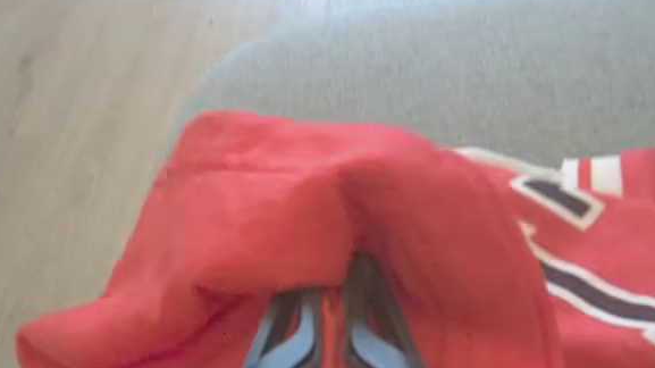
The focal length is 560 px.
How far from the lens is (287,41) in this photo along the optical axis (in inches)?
11.79

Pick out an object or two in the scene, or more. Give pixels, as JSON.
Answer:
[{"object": "garment", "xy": [397, 265]}]

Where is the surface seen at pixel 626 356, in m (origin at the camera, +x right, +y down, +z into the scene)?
(0.061, 0.035, 0.110)

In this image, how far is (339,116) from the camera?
0.244 metres

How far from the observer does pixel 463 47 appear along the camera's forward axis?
0.834 feet

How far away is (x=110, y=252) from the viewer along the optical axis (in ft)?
2.257

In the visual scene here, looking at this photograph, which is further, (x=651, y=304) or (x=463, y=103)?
(x=463, y=103)

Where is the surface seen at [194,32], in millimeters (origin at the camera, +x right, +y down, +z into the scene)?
(-212, -242, 904)

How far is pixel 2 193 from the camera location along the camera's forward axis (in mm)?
777

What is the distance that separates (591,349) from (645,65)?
0.514 feet

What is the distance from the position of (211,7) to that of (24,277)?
1.691ft

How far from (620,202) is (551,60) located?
4.54 inches

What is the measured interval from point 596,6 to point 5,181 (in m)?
0.794

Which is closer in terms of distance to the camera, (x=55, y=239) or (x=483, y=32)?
(x=483, y=32)

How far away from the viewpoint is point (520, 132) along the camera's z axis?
0.213 meters

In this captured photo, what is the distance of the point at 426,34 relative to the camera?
0.267 m

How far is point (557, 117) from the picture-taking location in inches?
8.43

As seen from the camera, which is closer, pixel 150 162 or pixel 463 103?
pixel 463 103
